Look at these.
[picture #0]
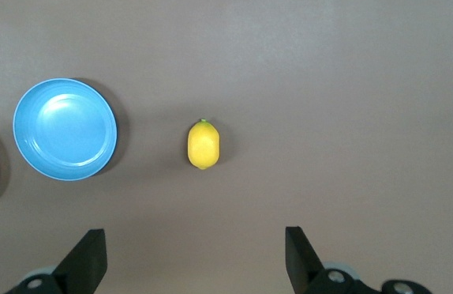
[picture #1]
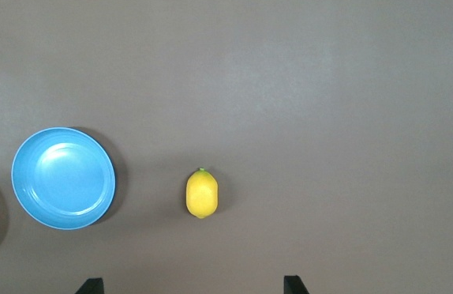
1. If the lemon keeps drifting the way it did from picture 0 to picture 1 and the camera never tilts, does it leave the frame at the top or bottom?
bottom
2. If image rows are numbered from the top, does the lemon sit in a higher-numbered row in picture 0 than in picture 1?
no
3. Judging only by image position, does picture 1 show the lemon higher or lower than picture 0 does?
lower
